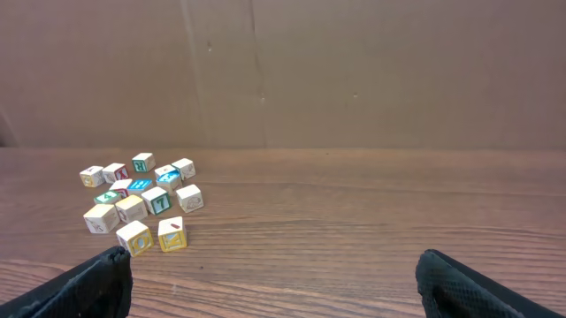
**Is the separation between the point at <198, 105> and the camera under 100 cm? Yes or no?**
Yes.

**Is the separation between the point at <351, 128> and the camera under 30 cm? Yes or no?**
No.

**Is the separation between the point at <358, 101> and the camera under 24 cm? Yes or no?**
No.

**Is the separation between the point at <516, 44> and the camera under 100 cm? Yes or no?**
Yes.

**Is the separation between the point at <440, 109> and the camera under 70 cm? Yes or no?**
Yes.

